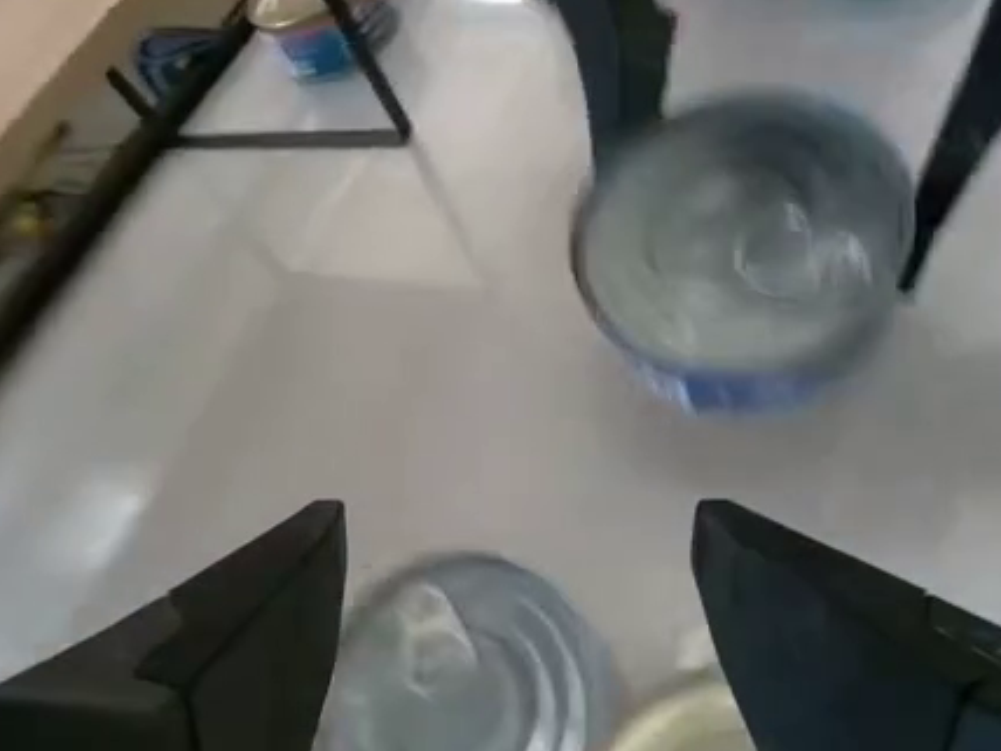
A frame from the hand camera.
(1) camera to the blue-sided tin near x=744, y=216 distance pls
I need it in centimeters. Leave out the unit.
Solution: 21.5
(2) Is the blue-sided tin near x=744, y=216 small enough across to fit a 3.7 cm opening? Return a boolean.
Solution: false
